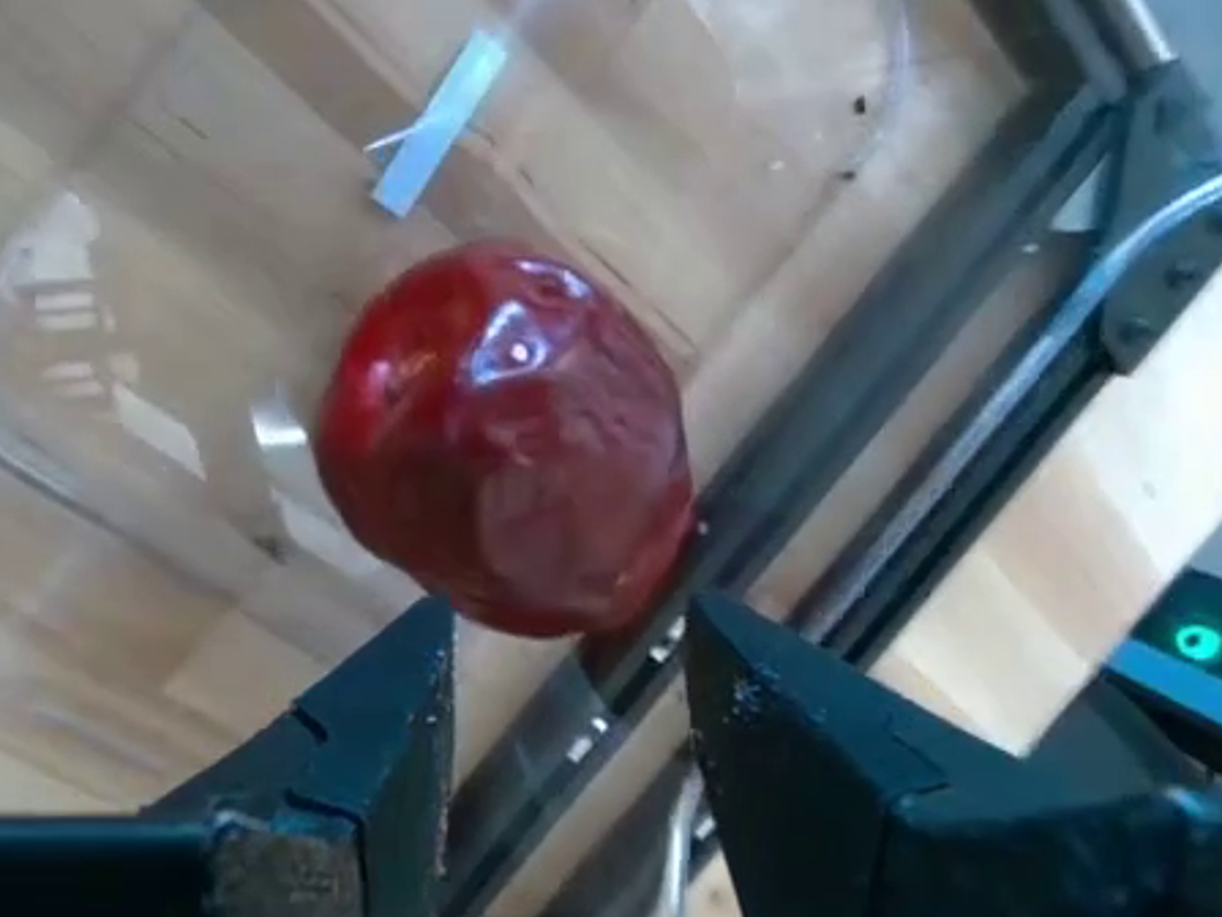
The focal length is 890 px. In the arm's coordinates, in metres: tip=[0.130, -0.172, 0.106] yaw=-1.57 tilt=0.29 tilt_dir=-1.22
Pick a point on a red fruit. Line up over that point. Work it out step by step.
Red fruit: at (500, 435)
Spot straight below the gripper: (466, 510)
Error right in the image ≈ 0.006 m
Error up in the image ≈ 0.014 m
Image right, in the arm's axes = (cos(yaw), sin(yaw)) = (cos(-1.57), sin(-1.57)) = (0.001, -1.000)
Image up, in the arm's axes = (-sin(yaw), cos(yaw)) = (1.000, 0.001)
Move = error right × image right + error up × image up = 0.006 × (0.001, -1.000) + 0.014 × (1.000, 0.001) = (0.014, -0.006) m
New position = tip + move = (0.130, -0.172) + (0.014, -0.006) = (0.144, -0.178) m
Length of the move = √(0.014² + (-0.006)²) = 0.015 m
Lined up already (within 0.02 m)? 0.015 < 0.02, so yes
